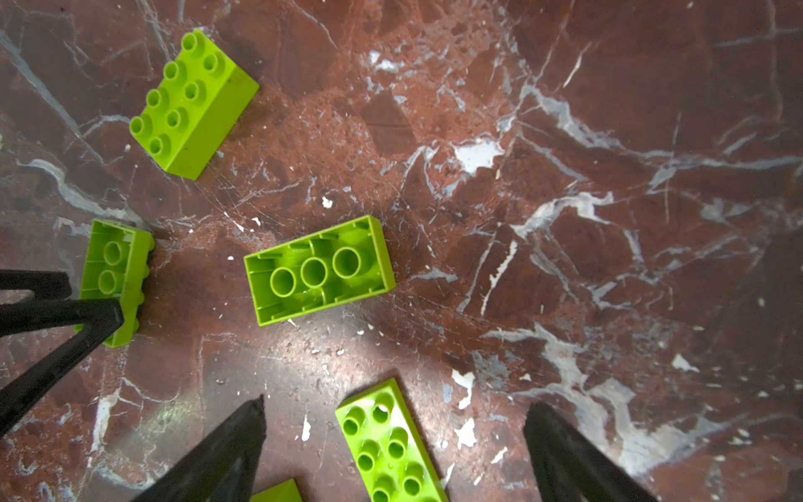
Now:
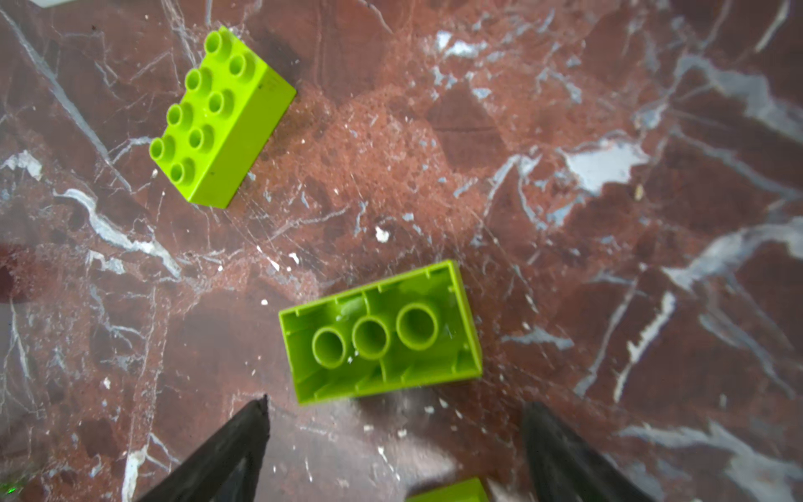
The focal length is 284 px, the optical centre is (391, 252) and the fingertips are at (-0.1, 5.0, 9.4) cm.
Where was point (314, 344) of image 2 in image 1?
[271, 280]
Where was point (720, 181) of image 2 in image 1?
[543, 168]
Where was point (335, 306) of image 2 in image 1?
[288, 250]
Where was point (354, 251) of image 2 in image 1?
[305, 215]
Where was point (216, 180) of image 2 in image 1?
[190, 154]
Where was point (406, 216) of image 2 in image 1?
[345, 188]
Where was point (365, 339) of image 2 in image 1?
[310, 274]
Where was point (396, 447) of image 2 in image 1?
[336, 363]
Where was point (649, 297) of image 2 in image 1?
[502, 244]
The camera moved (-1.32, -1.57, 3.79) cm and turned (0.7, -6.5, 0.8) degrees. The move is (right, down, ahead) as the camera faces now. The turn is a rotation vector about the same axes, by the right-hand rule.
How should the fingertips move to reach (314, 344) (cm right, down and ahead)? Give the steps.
Match in image 1: (271, 280)
Lens distortion: small
Corrected for the turn = (271, 280) rotated by (-0.7, 6.5, -0.8) degrees = (308, 284)
Parallax in y = 284 - 344 = -60 px
Pixels from centre = 284 - 252 = 32 px
Depth = (focal length * move down - pixels from centre * move ahead) / parallax = (284 * (-1.57) - 32 * 3.79) / (-60) = (-445.88 - 121.28) / (-60) = -567.16 / (-60) = 9.5 cm
Right of the camera ≈ -2.6 cm
Down from the camera ≈ 2.9 cm
Offset = (right, down, depth) - fingertips = (-2.6, 2.9, 9.5) - (-0.1, 5.0, 9.4) = (-2.5, -2.1, 0.1) cm
Would closing now pinch that exact spot? no
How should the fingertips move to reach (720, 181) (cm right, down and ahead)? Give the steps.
Match in image 1: (543, 168)
Lens distortion: small
Corrected for the turn = (543, 168) rotated by (-0.7, 6.5, -0.8) degrees = (585, 163)
Parallax in x = 585 - 720 = -135 px
Pixels from centre = 585 - 391 = 194 px
Depth = (focal length * move right - pixels from centre * move ahead) / parallax = (284 * (-1.32) - 194 * 3.79) / (-135) = (-374.88 - 735.26) / (-135) = -1110.14 / (-135) = 8.2 cm
Right of the camera ≈ 9.6 cm
Down from the camera ≈ -1.9 cm
Offset = (right, down, depth) - fingertips = (9.6, -1.9, 8.2) - (-0.1, 5.0, 9.4) = (9.7, -6.9, -1.2) cm
Would closing now pinch that exact spot? no
